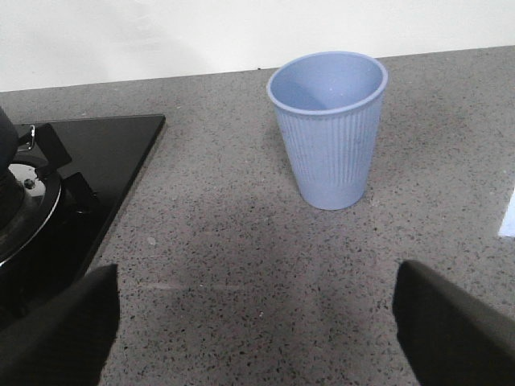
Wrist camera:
What's the z-distance of the light blue ribbed cup seen at (326, 94) from the camera (cm)?
31.1 centimeters
What would a ruler say the light blue ribbed cup seen at (326, 94) is, lengthwise (cm)?
11.6 centimeters
How wide is the light blue ribbed cup seen at (326, 94) where the fingers would close on it (cm)?
7.0 centimeters
